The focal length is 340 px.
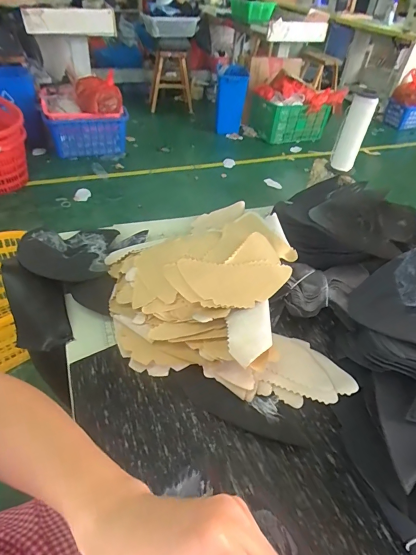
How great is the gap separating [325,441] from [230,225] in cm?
36.0

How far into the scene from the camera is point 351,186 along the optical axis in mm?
653

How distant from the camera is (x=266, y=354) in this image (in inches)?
14.88

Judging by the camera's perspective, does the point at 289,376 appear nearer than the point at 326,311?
Yes

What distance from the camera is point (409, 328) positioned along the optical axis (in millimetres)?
416

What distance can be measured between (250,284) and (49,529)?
40.9 cm

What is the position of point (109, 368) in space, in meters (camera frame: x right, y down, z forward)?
(-0.119, 0.110, 0.411)

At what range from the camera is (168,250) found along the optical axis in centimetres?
49.1

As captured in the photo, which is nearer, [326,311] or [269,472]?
[269,472]

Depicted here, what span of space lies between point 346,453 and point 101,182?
199.4 centimetres

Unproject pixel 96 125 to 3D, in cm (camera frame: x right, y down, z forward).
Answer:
(-69.8, -94.6, 217.4)

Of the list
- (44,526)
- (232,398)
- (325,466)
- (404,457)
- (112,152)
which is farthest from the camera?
(112,152)

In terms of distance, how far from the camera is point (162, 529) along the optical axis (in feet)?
0.541

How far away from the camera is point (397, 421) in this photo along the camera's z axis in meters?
0.335

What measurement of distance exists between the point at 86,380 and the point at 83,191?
1.766 metres

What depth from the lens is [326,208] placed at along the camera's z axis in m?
0.614

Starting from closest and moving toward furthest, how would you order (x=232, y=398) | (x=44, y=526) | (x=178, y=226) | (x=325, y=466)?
1. (x=325, y=466)
2. (x=232, y=398)
3. (x=44, y=526)
4. (x=178, y=226)

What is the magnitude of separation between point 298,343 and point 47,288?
35.2 cm

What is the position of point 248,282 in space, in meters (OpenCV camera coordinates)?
(0.053, 0.007, 0.451)

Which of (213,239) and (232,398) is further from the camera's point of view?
(213,239)

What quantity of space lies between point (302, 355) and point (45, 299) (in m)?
0.355

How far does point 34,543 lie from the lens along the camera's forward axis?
1.318 ft

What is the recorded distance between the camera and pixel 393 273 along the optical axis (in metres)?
0.480
